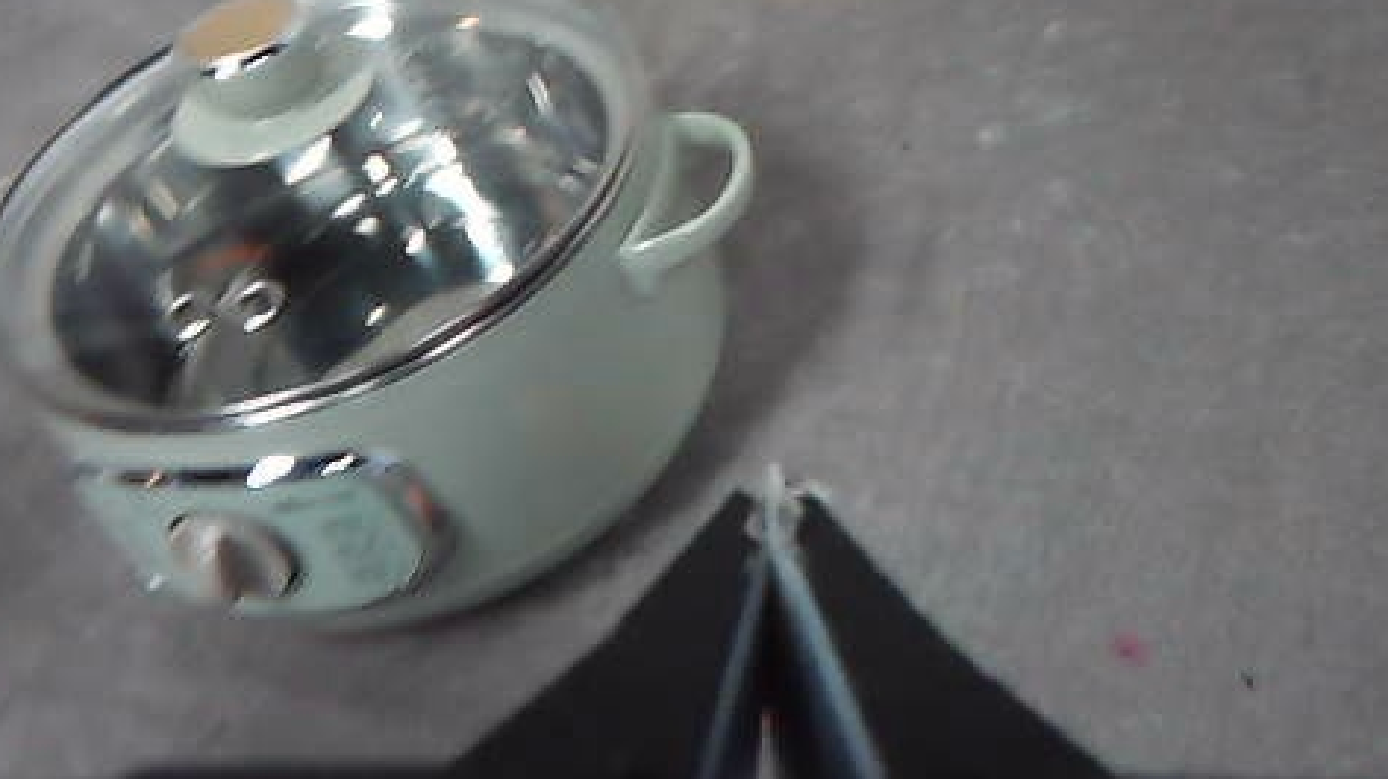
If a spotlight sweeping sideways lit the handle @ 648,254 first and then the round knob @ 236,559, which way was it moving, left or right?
left
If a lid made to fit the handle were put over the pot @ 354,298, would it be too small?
yes
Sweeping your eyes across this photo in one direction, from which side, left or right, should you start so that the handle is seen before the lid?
right
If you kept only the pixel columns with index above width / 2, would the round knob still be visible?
no
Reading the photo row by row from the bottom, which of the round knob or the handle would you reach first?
the round knob
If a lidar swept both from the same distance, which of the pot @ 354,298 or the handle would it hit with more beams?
the pot
